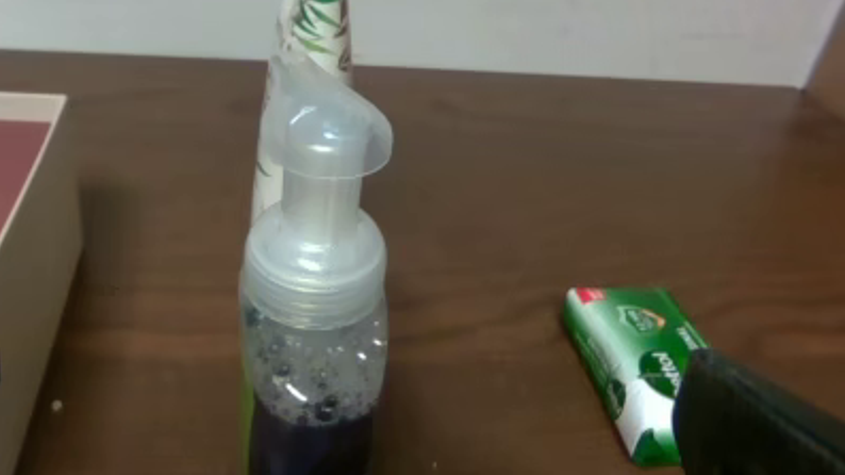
Along the gripper's pointing direction, the bottle lies ahead of the fingertips by 8 cm.
Ignoring sideways offset, the green packet is ahead of the fingertips along the approach axis by 19 cm.
With the gripper as reference, the green packet sits to the right.
